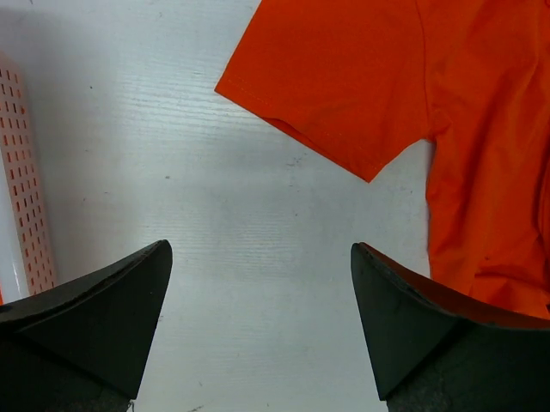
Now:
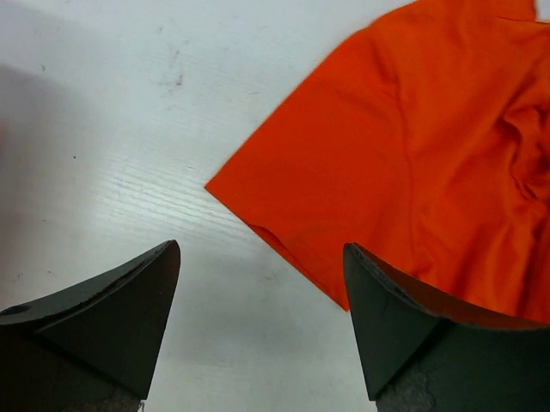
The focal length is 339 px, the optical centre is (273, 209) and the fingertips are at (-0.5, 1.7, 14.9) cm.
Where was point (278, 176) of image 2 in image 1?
[283, 63]
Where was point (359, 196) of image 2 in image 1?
[370, 66]
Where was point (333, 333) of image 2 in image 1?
[360, 202]
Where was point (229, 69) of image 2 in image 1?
out of view
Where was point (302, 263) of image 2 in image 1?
[320, 145]
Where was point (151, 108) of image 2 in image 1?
[144, 19]
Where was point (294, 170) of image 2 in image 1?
[298, 53]
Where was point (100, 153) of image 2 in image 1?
[111, 78]
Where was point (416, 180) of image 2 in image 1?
[429, 36]
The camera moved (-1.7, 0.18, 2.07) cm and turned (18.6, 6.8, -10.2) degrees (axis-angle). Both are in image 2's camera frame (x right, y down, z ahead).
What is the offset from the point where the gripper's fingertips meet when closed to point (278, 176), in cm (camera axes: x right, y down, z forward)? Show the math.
Match in image 1: (283, 63)
Lens distortion: small
With the camera's turn undone = (283, 63) rotated by (-18.6, -6.8, 10.2) degrees = (258, 181)
Shift in x = 258 - 278 = -20 px
Pixels from centre = 258 - 273 = -15 px
Depth = (focal length * move right - pixels from centre * move ahead) / shift = (339 * (-1.7) - (-15) * 2.07) / (-20) = (-576.3 - (-31.05)) / (-20) = -545.25 / (-20) = 27.3 cm
Right of the camera = (x - centre x) * depth / focal length = (278 - 273) * 27.3 / 339 = 0.4 cm
Down from the camera = (y - centre y) * depth / focal length = (176 - 209) * 27.3 / 339 = -2.7 cm
From the fingertips = (right, down, depth) - fingertips = (0.4, -2.7, 27.3) - (-0.5, 1.7, 14.9) = (0.9, -4.4, 12.4) cm
Between the fingers? no
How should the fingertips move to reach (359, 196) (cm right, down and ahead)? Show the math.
Match in image 1: (370, 66)
Lens distortion: small
With the camera's turn undone = (370, 66) rotated by (-18.6, -6.8, 10.2) degrees = (335, 199)
Shift in x = 335 - 359 = -24 px
Pixels from centre = 335 - 273 = 62 px
Depth = (focal length * move right - pixels from centre * move ahead) / shift = (339 * (-1.7) - 62 * 2.07) / (-24) = (-576.3 - 128.34) / (-24) = -704.64 / (-24) = 29.4 cm
Right of the camera = (x - centre x) * depth / focal length = (359 - 273) * 29.4 / 339 = 7.5 cm
Down from the camera = (y - centre y) * depth / focal length = (196 - 209) * 29.4 / 339 = -1.1 cm
From the fingertips = (right, down, depth) - fingertips = (7.5, -1.1, 29.4) - (-0.5, 1.7, 14.9) = (8.0, -2.8, 14.5) cm
Between the fingers? no
